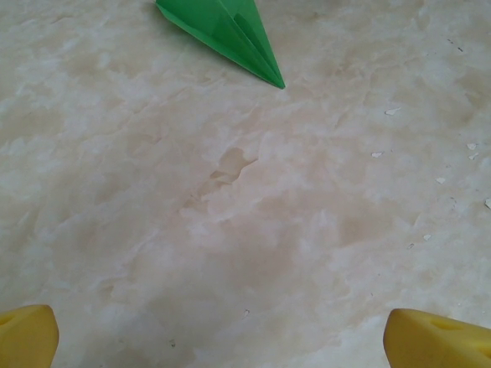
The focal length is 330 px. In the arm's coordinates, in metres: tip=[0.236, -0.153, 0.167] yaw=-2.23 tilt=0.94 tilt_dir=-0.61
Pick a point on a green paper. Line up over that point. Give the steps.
Green paper: pixel (229, 25)
Spot straight below the gripper: (234, 354)
Gap right in the picture ≈ 0.001 m
Gap up in the picture ≈ 0.304 m
Picture right, in the arm's axes = (cos(yaw), sin(yaw)) = (cos(-2.23), sin(-2.23)) = (-0.612, -0.790)
Picture up, in the arm's axes = (-sin(yaw), cos(yaw)) = (0.790, -0.612)
Move = gap right · picture right + gap up · picture up = 0.001 · (-0.612, -0.790) + 0.304 · (0.790, -0.612) = (0.240, -0.187) m
New position = tip + move = (0.236, -0.153) + (0.240, -0.187) = (0.476, -0.340) m
Length of the move = √(0.240² + (-0.187)²) = 0.304 m
Lined up before the move (within 0.02 m)? 0.304 ≥ 0.02, so no
